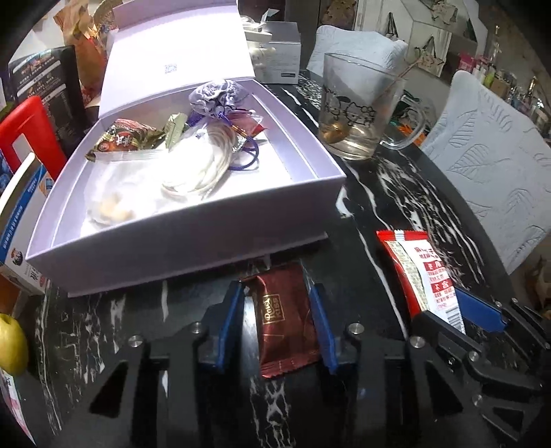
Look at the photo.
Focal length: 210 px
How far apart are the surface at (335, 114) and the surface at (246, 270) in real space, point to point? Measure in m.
0.168
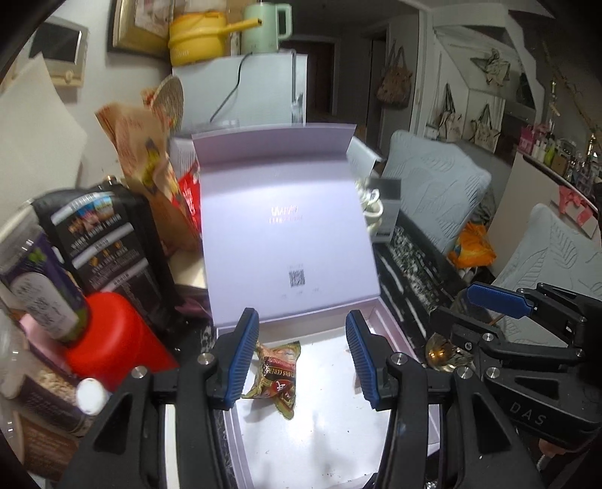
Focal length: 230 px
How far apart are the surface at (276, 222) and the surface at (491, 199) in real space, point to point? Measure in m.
2.036
